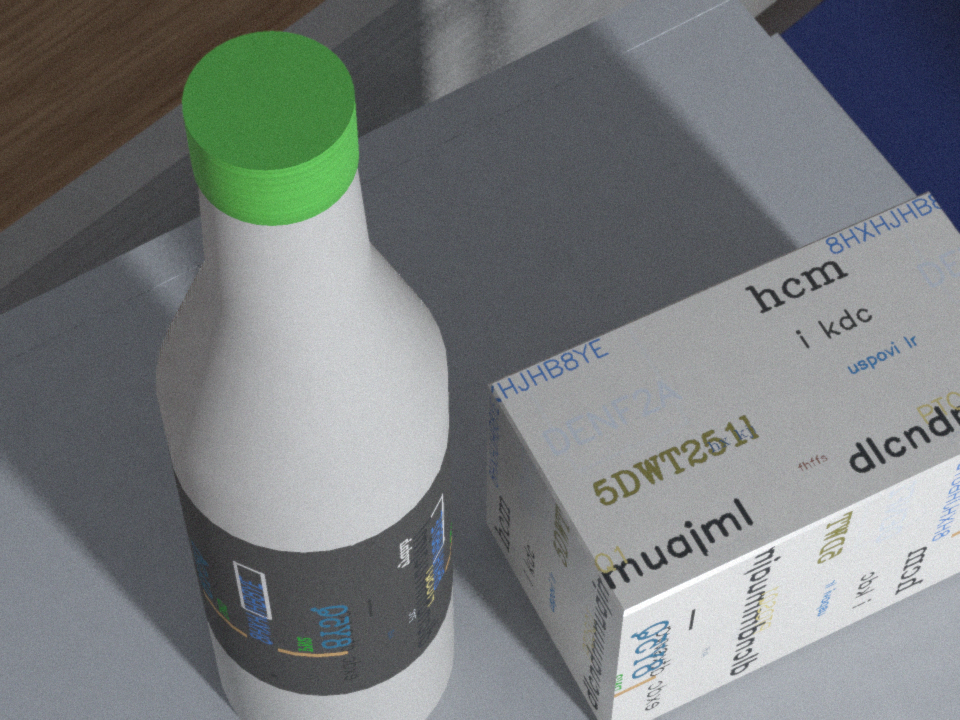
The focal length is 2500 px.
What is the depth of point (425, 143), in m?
0.712
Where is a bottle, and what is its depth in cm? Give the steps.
Position in the image: (306, 407)
Opposite edges: (156, 379), (447, 373)
Apparent size = √((447 - 156)² + (379 - 373)²) = 291 px
True size ≈ 5.9 cm
Depth = focal length · true size / apparent size = 2500 · 5.9 / 291 = 50.7 cm
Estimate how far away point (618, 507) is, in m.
0.570
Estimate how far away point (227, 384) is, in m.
0.484
